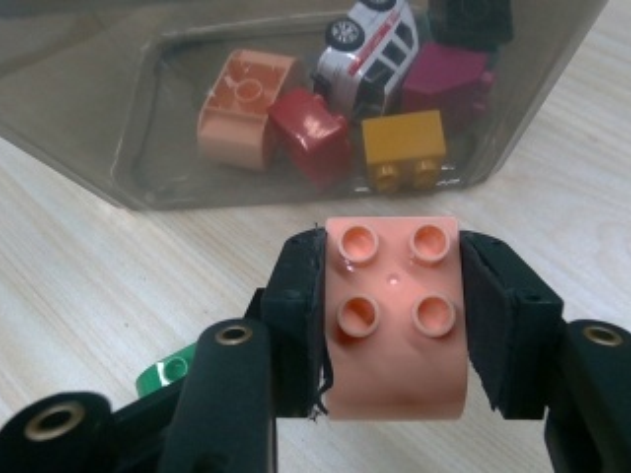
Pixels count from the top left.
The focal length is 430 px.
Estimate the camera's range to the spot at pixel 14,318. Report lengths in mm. ~203 mm
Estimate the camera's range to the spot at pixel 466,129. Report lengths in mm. ~150 mm
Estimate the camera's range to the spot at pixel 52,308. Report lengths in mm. ~202 mm
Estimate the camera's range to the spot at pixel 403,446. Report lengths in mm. ~155 mm
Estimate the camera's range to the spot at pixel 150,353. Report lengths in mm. ~186 mm
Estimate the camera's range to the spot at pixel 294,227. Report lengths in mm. ~200 mm
